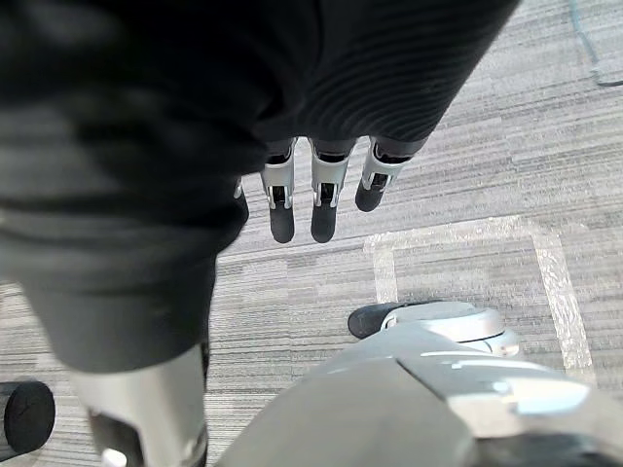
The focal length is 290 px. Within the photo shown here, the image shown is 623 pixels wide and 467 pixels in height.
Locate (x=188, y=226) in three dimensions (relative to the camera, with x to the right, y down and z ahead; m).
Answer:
(-0.021, -0.003, 0.054)

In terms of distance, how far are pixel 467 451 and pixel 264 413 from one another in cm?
7.4

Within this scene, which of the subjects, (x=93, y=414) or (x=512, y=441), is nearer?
(x=93, y=414)

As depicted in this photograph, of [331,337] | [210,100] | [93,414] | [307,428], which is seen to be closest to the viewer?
[210,100]

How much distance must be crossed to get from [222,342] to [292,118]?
0.564 metres

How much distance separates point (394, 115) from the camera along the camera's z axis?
3.15 inches

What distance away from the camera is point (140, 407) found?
0.065 metres

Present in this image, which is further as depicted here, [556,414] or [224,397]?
[224,397]

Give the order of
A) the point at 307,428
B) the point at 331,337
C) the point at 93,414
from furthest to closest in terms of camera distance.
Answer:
the point at 331,337
the point at 307,428
the point at 93,414

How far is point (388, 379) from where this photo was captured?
0.126 meters

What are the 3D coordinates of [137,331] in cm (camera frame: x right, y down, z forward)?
(-3.3, 1.7, 5.9)

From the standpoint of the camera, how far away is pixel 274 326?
0.544 metres

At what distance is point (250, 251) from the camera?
1.935ft

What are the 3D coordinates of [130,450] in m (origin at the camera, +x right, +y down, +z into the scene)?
(-0.041, 0.049, 0.069)

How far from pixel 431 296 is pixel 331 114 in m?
0.460

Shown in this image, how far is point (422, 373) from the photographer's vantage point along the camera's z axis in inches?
4.66

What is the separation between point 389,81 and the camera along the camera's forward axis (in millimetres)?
66

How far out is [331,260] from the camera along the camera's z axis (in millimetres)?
541

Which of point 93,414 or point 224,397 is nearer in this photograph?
point 93,414

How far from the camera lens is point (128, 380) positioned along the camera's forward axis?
6.2cm

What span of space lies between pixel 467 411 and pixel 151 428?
0.108 meters

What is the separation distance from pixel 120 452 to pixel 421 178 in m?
0.550

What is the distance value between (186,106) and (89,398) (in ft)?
0.215
